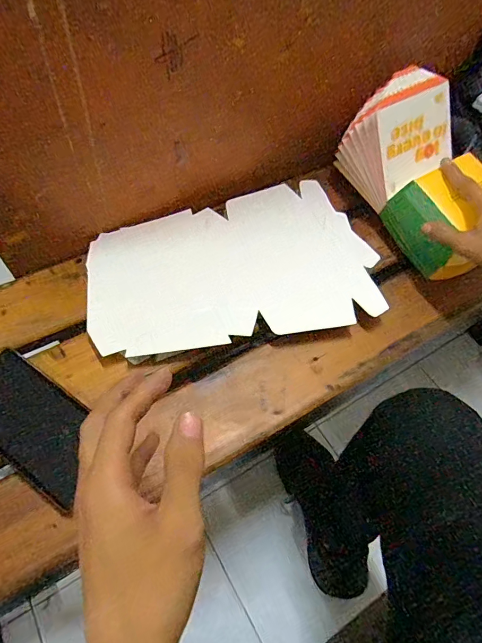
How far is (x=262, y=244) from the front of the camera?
50.5 cm

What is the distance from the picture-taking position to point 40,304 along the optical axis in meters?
0.455

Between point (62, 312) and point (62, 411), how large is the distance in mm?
119

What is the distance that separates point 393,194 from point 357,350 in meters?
0.214

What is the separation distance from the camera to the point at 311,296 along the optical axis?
1.521 feet

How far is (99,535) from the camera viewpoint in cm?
18.4

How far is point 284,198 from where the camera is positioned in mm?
549

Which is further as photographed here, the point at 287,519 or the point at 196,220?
the point at 287,519

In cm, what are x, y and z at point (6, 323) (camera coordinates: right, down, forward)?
(-25.6, 0.3, 43.8)

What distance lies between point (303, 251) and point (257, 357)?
15.6cm

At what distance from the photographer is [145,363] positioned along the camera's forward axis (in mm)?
417

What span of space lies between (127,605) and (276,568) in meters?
0.667

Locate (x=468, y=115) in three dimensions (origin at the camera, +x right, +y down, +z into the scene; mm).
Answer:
(337, -306, 595)

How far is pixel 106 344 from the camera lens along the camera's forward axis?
0.407m

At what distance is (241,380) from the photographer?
41.8 centimetres

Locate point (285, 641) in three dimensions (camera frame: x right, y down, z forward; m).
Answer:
(0.076, 0.546, 0.686)

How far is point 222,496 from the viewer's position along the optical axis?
78.2 cm

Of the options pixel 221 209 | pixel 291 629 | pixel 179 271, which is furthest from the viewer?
pixel 291 629

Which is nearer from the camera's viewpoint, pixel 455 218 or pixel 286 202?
pixel 455 218

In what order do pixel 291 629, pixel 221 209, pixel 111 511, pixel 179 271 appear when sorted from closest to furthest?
pixel 111 511 < pixel 179 271 < pixel 221 209 < pixel 291 629

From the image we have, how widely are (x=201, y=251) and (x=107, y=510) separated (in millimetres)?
350

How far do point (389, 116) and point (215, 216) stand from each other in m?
0.236

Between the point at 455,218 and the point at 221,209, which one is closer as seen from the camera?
the point at 455,218
